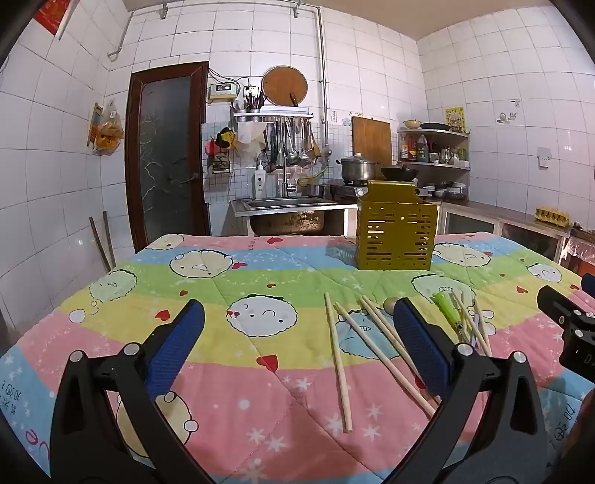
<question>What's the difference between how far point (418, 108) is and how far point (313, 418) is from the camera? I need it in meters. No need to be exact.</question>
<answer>About 1.8 m</answer>
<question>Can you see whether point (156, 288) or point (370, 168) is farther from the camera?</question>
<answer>Point (370, 168)</answer>
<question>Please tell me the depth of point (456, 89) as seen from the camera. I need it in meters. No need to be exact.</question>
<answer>About 1.6 m</answer>
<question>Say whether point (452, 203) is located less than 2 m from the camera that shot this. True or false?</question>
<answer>True</answer>
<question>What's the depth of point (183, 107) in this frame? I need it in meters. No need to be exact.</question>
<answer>About 1.4 m</answer>
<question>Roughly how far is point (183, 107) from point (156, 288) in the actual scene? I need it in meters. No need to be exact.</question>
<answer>About 1.6 m</answer>
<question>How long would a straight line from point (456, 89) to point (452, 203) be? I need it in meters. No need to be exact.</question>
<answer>About 1.3 m</answer>
